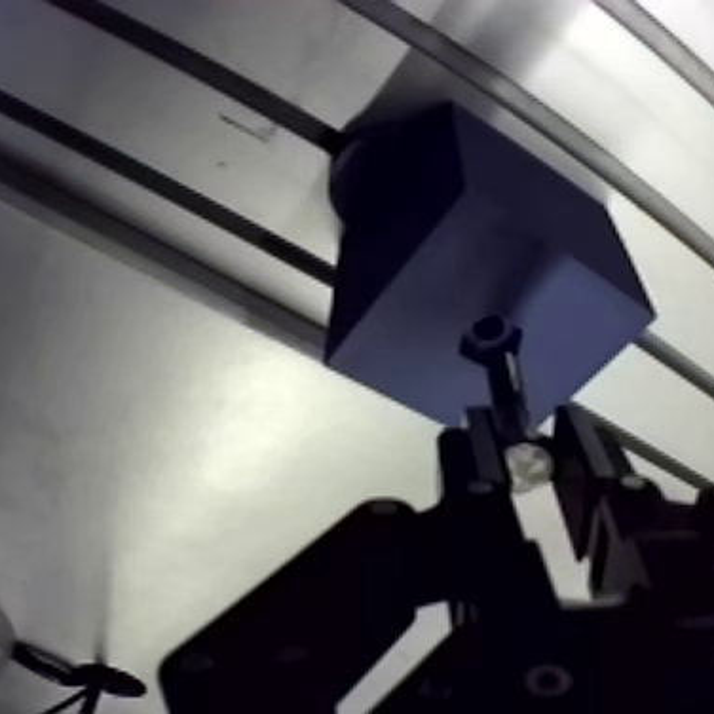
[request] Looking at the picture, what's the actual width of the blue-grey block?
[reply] About 111 mm.
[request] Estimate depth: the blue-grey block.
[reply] About 196 mm.
